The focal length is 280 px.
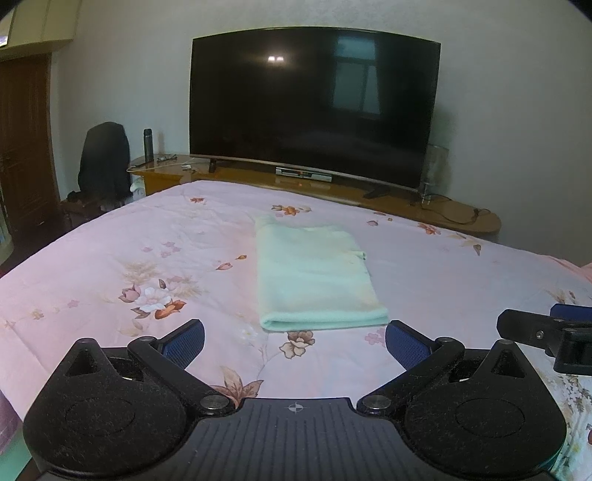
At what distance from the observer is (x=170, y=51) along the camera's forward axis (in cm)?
133.5

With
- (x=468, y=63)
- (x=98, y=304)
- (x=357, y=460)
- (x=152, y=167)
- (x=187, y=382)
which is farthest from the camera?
(x=152, y=167)

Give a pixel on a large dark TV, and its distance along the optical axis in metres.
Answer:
[314,107], 1.065 metres

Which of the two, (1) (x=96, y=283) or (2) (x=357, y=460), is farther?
(1) (x=96, y=283)

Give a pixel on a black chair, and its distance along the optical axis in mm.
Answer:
[106,159], 1722 mm

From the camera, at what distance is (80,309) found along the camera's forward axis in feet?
1.036

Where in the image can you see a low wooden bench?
[426, 211]

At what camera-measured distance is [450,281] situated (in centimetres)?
47.5

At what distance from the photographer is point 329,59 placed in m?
0.935

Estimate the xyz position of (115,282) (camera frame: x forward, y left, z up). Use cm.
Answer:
(38.1, 29.2, -4.2)

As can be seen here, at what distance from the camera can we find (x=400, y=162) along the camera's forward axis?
1.064 metres

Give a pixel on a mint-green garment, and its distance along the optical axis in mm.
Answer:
[314,278], 418 mm

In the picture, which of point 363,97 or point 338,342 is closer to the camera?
point 338,342

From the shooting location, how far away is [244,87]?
3.611ft

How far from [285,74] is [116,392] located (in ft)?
4.169

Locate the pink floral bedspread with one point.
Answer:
[147, 259]

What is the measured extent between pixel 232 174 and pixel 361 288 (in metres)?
1.032

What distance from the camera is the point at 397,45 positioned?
817 millimetres

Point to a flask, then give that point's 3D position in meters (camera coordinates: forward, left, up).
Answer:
(147, 144), at (1.512, 0.959, 0.728)

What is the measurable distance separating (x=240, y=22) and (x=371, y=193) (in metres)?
1.253

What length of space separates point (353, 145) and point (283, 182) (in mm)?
348

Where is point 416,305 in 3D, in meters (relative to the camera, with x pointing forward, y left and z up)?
(0.409, -0.191, -0.077)

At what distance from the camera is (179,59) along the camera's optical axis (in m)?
1.350
